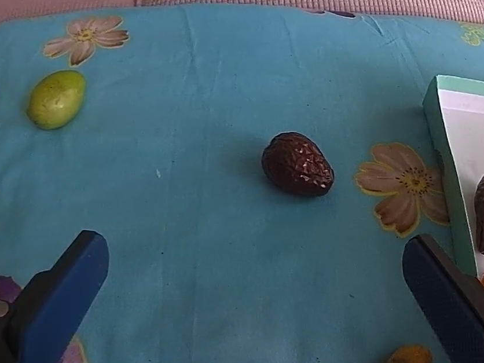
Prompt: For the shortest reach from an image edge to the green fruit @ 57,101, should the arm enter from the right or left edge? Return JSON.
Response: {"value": "left"}

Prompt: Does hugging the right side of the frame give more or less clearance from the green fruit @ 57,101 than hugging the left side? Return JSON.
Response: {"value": "more"}

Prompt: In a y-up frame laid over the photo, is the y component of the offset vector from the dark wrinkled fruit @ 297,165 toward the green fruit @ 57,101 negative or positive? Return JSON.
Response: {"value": "positive"}

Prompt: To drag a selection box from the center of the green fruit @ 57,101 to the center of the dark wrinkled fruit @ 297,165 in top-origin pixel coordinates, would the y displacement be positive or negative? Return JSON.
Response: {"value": "positive"}

